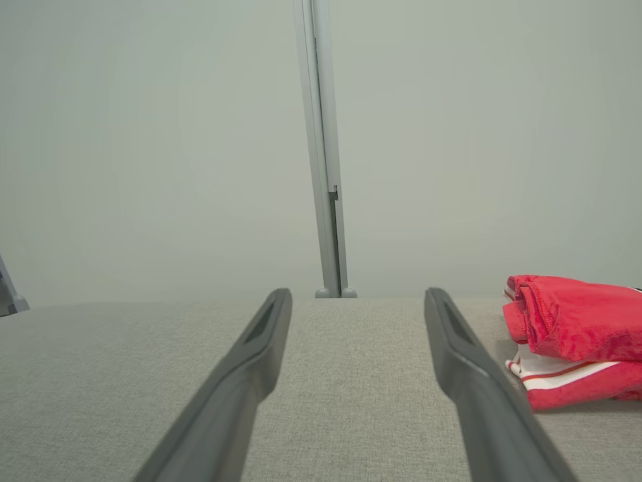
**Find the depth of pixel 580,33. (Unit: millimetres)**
592

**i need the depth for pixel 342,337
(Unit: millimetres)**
377

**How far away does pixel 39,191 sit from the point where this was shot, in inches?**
37.7

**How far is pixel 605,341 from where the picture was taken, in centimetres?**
23.6

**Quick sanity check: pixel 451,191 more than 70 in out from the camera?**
No

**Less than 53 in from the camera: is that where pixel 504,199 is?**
Yes

